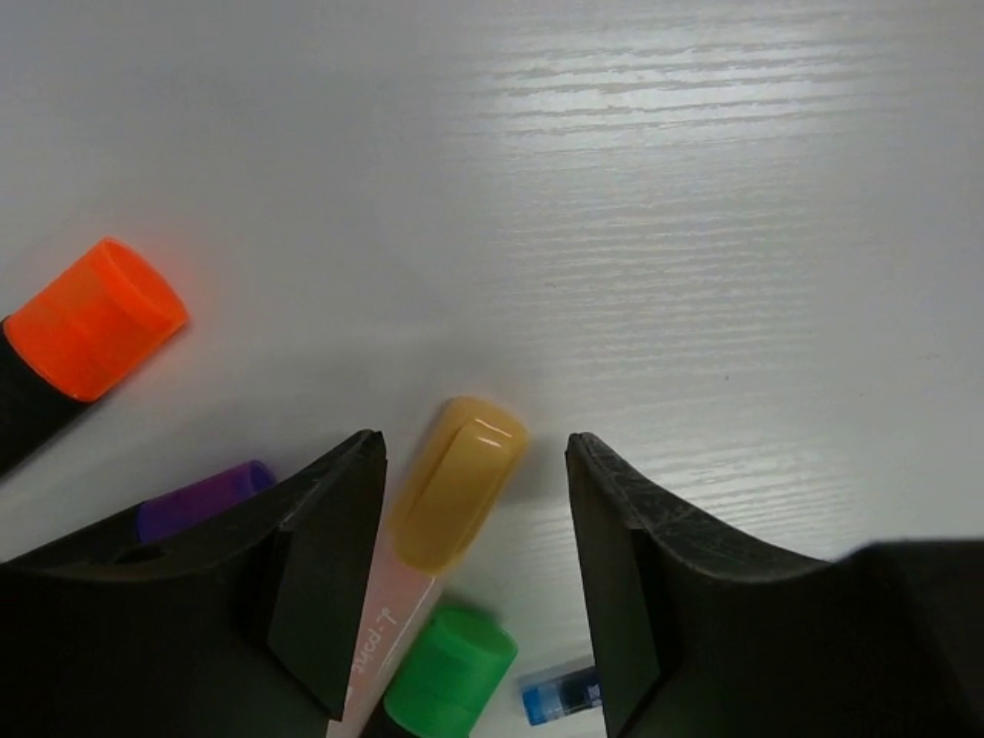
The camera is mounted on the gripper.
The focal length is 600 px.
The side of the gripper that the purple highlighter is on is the left.
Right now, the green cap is 6.3 centimetres from the gripper tips.
